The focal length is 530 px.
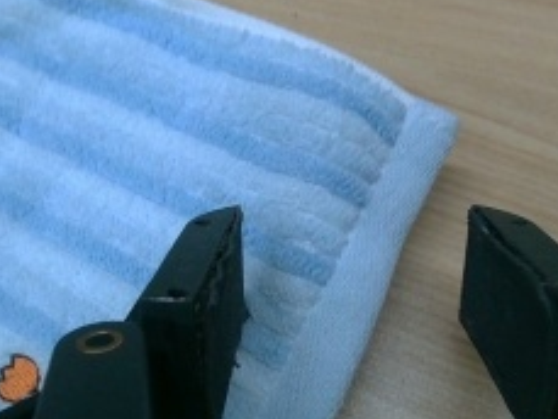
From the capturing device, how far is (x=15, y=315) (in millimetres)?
108

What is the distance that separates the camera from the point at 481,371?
0.106 metres

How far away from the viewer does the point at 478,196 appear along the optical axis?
12.7 cm

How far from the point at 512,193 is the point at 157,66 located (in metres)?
0.093

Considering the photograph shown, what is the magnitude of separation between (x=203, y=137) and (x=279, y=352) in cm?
5.3

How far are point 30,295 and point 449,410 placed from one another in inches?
3.45

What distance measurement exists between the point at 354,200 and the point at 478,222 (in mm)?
27

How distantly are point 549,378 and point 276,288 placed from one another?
0.171 ft

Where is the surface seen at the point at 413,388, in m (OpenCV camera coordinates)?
(0.028, 0.037, 0.106)

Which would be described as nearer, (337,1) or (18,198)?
(18,198)

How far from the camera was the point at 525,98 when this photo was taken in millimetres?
141

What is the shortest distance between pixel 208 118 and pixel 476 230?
67mm

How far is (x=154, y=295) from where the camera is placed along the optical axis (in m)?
0.068

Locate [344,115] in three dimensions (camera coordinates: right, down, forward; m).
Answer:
(0.015, -0.020, 0.115)

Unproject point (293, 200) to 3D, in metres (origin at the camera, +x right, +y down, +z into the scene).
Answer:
(0.003, -0.002, 0.110)

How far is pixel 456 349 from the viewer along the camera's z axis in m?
0.109

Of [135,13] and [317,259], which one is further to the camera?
[135,13]

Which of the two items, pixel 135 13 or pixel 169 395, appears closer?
pixel 169 395

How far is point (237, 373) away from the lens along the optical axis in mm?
98

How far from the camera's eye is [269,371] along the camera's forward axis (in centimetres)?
9.7

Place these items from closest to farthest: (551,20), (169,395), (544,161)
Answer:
(169,395) < (544,161) < (551,20)

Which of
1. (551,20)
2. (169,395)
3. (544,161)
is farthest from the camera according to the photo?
(551,20)

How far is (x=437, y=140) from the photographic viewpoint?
116mm
